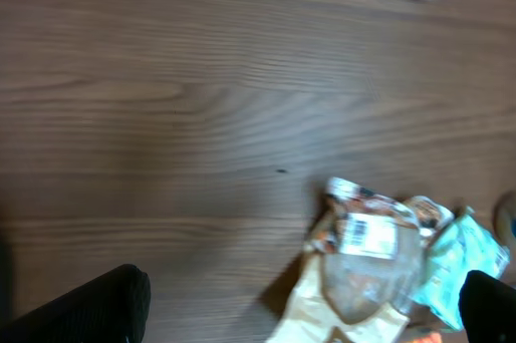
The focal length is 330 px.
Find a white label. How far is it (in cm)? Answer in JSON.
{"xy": [371, 229], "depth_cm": 28.8}
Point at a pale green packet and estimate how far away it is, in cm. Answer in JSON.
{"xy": [465, 250], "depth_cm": 34.4}
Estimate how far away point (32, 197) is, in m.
0.28
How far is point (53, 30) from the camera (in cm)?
27.7
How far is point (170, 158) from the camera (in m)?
0.30
